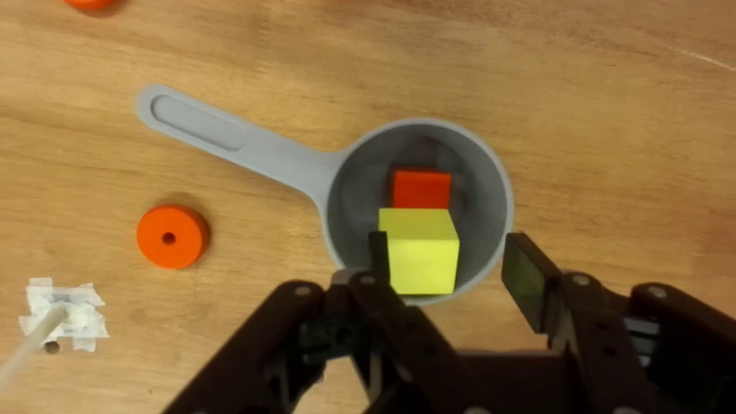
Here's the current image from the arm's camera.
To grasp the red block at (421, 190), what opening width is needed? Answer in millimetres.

About 19 millimetres, judging by the image.

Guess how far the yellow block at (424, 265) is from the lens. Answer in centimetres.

It's roughly 18.7 centimetres from the lens.

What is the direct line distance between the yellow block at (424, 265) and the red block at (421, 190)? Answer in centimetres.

About 4.1 centimetres, straight-line.

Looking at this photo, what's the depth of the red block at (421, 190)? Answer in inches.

Around 8.2 inches.

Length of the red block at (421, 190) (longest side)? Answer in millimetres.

close to 29 millimetres

